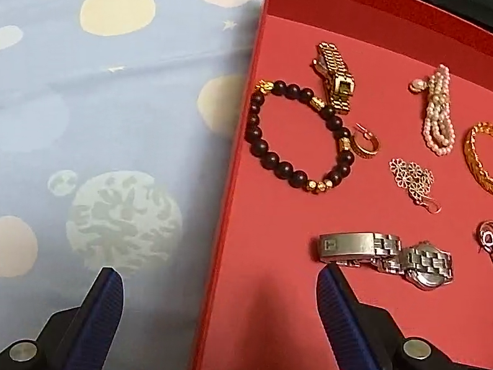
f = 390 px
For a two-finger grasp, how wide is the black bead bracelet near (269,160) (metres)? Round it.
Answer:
0.06 metres
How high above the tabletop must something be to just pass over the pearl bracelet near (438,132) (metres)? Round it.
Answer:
0.02 metres
